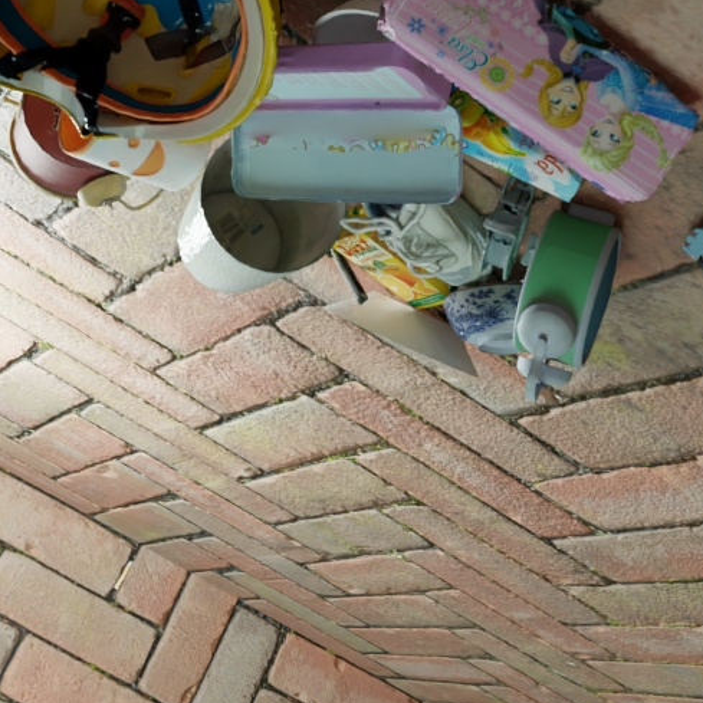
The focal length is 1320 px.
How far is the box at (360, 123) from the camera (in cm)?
99.0
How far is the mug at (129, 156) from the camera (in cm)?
113.4
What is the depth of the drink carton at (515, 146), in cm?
101.9
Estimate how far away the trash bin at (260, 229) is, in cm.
122.0
